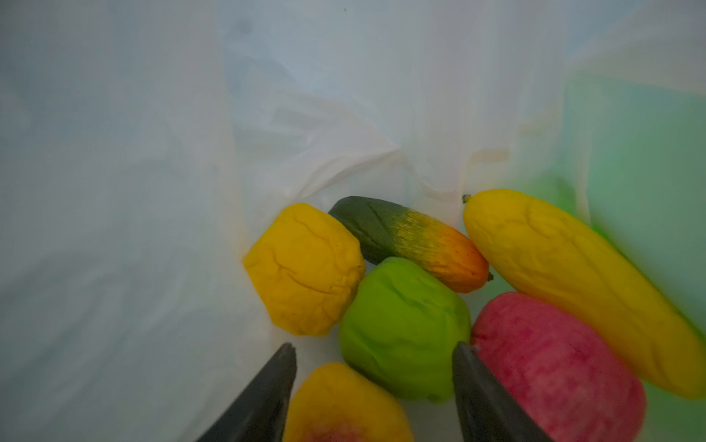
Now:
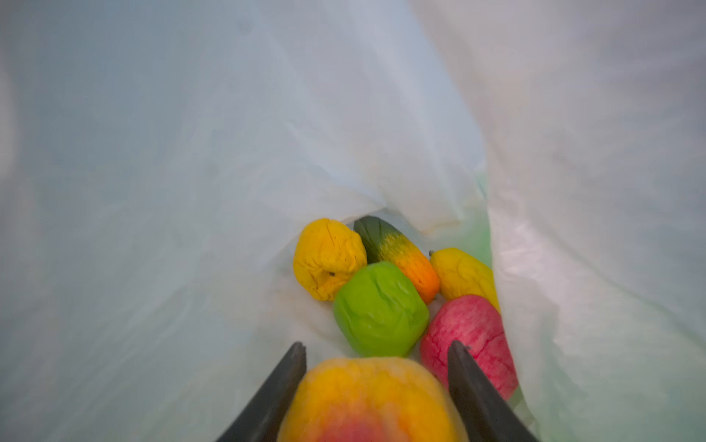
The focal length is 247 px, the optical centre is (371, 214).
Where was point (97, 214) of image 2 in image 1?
out of view
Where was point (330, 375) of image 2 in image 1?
moved
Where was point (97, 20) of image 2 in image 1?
out of view
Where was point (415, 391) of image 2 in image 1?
moved
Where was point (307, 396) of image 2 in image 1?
moved
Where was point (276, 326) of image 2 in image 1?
hidden
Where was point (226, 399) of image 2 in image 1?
out of view
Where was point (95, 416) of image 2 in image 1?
out of view
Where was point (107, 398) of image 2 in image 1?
out of view
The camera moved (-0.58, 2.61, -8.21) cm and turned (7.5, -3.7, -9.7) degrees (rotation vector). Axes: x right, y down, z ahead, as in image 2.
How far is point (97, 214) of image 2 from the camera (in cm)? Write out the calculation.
Match in image 1: out of view, so can't triangulate
Depth by eye ≈ 32.4 cm
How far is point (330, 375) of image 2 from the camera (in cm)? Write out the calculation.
Match in image 1: it moved, so can't triangulate
Depth by eye ≈ 7.8 cm
